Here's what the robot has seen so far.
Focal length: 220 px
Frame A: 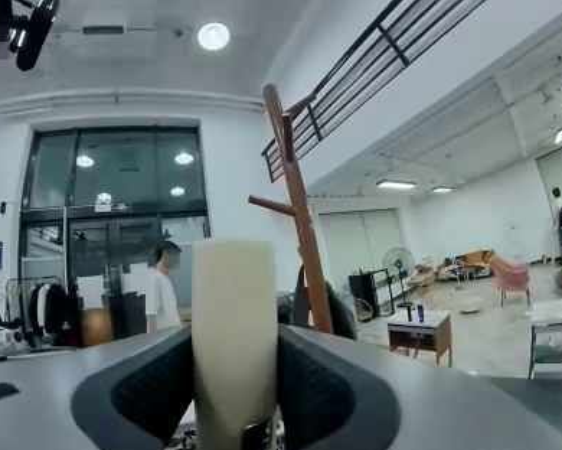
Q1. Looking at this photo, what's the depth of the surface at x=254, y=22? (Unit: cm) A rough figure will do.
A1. Around 314 centimetres

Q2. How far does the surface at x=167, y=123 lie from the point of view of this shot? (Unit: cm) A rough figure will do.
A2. Around 397 centimetres

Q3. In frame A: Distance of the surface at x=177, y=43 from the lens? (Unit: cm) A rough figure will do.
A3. Around 313 centimetres

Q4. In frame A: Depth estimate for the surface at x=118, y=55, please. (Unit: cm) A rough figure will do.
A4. Around 253 centimetres

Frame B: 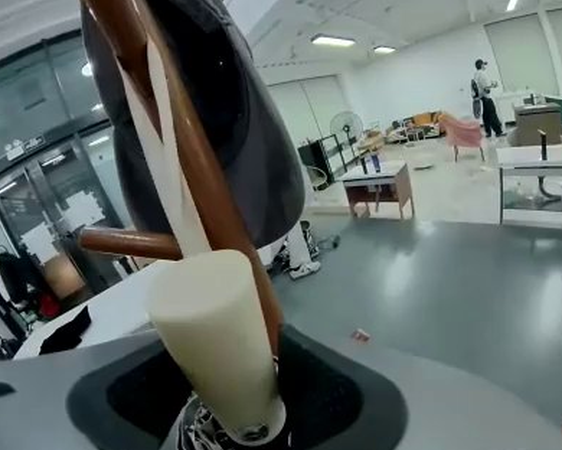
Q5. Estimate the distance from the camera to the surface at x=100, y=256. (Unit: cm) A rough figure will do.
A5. Around 267 centimetres

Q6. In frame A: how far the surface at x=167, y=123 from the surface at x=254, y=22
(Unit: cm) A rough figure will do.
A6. Around 267 centimetres

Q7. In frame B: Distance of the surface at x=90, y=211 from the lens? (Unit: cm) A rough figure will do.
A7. Around 254 centimetres

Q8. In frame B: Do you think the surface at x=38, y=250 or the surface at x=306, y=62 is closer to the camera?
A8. The surface at x=38, y=250

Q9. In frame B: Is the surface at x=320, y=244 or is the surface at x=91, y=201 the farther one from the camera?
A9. The surface at x=91, y=201

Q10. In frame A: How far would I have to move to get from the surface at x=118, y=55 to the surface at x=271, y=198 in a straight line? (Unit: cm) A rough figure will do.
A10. Around 394 centimetres

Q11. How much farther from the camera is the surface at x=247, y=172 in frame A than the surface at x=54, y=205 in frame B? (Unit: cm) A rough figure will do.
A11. 209 centimetres

